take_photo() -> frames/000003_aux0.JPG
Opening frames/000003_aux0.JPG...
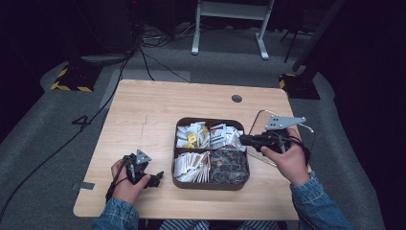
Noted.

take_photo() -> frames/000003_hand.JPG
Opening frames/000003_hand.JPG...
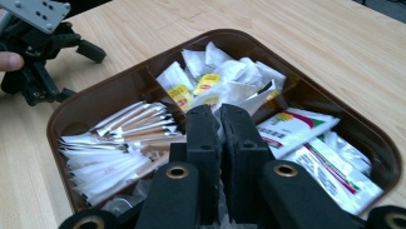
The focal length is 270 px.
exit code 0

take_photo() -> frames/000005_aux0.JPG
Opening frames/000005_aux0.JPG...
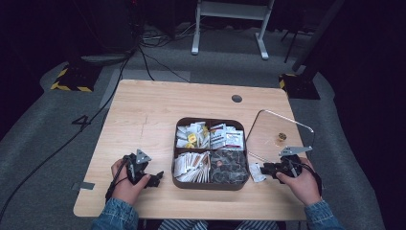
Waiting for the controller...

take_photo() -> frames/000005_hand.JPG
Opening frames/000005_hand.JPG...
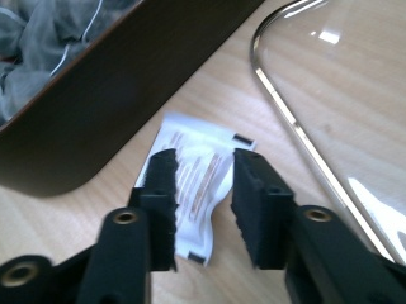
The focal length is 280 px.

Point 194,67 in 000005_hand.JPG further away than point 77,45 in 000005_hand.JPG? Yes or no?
Yes

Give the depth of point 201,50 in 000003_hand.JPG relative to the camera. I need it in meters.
Point 201,50 in 000003_hand.JPG sits about 0.349 meters away.

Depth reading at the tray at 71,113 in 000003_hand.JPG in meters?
0.296 meters.

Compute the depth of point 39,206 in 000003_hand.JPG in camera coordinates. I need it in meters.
About 0.283 meters from the camera.

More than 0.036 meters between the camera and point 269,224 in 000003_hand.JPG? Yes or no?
Yes

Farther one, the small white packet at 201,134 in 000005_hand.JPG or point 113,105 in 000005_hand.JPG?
The small white packet at 201,134 in 000005_hand.JPG, I'd say.

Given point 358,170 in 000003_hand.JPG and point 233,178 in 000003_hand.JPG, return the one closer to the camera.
I'd say point 233,178 in 000003_hand.JPG.

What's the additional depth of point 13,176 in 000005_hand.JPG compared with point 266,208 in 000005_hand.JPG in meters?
0.040 meters.

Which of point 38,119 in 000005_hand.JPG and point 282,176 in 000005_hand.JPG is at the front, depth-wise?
It's point 38,119 in 000005_hand.JPG.

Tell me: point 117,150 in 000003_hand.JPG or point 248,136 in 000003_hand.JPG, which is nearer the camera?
Point 248,136 in 000003_hand.JPG is nearer.

